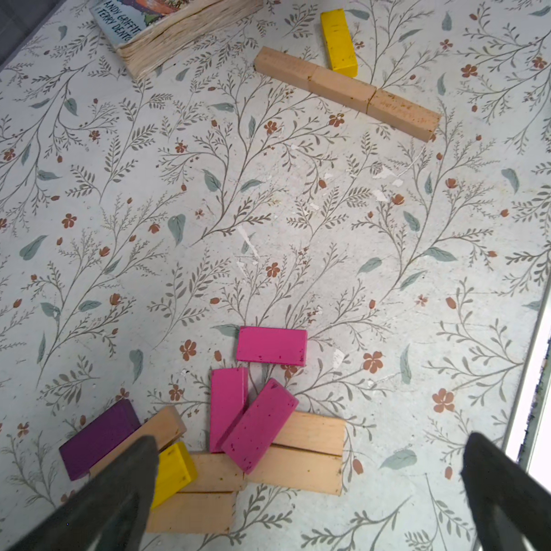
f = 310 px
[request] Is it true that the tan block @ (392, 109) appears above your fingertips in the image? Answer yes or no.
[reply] Yes.
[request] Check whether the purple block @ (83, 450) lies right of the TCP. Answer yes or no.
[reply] No.
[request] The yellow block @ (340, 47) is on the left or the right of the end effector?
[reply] Right.
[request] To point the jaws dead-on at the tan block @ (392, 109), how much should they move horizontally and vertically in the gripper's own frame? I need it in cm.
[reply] 9.0cm to the right and 8.5cm up.
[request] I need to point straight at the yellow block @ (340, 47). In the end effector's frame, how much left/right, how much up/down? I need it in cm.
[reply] 3.9cm to the right and 14.7cm up.
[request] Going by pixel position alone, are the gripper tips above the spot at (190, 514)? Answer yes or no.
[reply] Yes.
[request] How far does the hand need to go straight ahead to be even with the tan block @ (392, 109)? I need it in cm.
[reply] 30.6cm.
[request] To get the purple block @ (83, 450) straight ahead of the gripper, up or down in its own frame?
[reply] Down.
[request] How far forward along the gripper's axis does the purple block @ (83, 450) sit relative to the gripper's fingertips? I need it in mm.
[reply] 103mm.
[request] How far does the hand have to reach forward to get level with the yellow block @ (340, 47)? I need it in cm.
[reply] 37.2cm.
